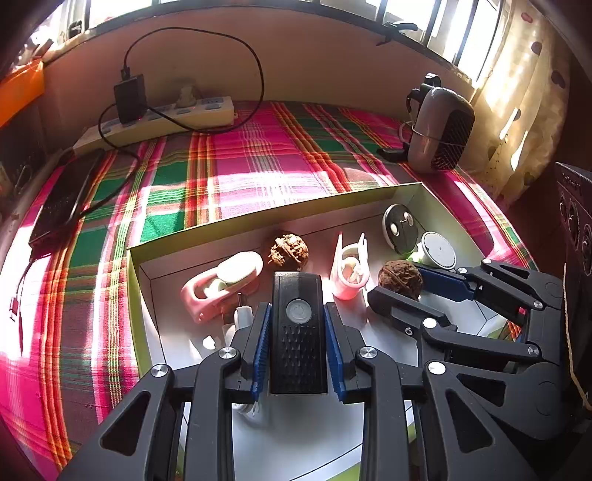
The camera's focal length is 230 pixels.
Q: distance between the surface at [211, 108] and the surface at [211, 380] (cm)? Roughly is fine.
32 centimetres
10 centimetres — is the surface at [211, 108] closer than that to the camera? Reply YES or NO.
NO
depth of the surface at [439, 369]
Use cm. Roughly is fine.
6 centimetres
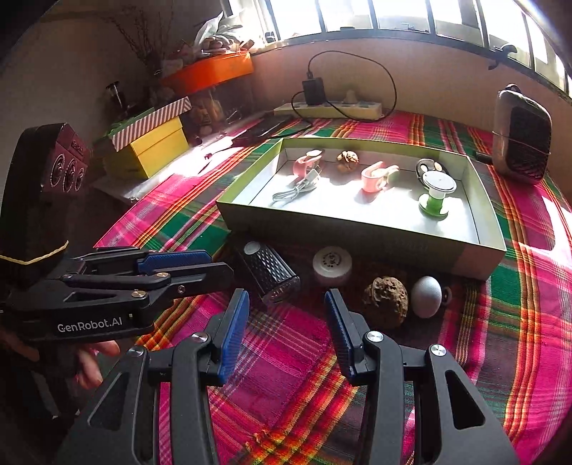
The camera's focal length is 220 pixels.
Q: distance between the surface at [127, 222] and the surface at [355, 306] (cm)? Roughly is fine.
36 centimetres
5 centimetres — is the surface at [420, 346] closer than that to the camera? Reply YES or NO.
NO
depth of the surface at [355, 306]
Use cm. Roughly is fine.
14 centimetres
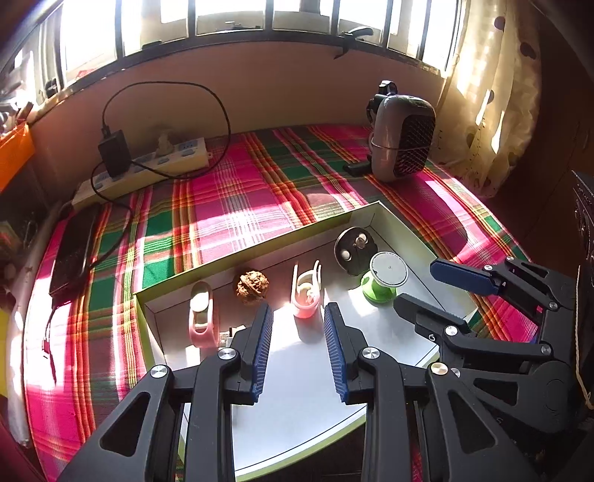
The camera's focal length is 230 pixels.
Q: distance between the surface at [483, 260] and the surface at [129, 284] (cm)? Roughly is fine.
42 centimetres
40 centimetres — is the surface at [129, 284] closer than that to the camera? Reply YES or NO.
YES
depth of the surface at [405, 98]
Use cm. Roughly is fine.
22 centimetres
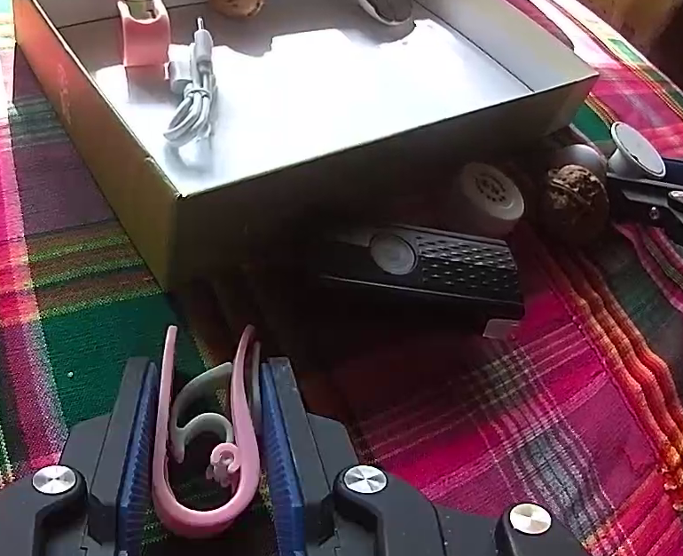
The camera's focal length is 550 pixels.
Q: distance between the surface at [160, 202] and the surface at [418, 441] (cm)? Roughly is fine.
9 centimetres
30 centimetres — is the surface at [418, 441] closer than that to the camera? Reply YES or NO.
YES
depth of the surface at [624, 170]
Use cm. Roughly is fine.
21 centimetres
